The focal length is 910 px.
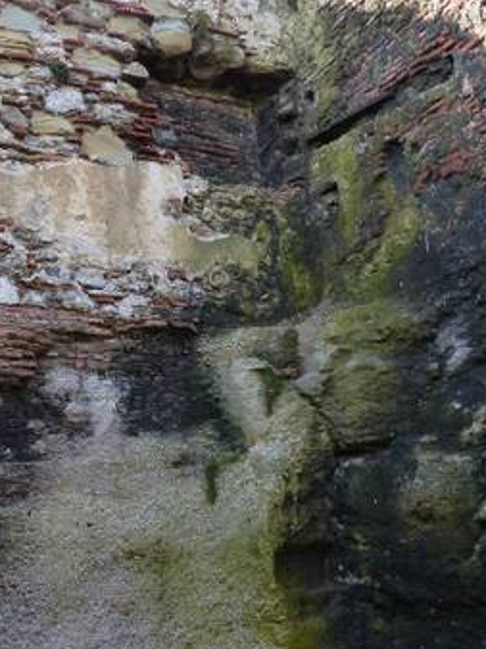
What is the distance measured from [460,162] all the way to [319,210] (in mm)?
993

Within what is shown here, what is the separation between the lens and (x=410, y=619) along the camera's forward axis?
3.88 metres

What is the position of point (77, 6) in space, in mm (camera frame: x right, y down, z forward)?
(-923, -1770, 5096)

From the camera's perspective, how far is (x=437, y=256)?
4312mm

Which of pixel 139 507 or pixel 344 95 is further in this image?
pixel 344 95

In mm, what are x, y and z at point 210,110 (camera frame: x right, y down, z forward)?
(-204, -1310, 5634)

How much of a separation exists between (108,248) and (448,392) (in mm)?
1824

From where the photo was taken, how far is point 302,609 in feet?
13.0

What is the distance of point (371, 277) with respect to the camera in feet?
15.2

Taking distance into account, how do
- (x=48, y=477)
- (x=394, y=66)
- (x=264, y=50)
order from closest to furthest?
(x=48, y=477) → (x=394, y=66) → (x=264, y=50)

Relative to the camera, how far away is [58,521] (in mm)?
3862

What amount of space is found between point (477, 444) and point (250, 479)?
1.00 metres

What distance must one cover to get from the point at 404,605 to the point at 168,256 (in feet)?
6.87

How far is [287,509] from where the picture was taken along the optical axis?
4109mm

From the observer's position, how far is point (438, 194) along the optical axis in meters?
4.40

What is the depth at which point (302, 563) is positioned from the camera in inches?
161

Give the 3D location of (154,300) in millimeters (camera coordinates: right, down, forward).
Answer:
(-451, -121, 4622)

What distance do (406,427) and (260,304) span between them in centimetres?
114

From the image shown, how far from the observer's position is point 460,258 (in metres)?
4.20

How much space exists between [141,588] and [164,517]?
0.33m

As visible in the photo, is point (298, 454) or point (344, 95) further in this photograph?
point (344, 95)

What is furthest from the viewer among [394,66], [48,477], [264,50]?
[264,50]

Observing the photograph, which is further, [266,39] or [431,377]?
[266,39]
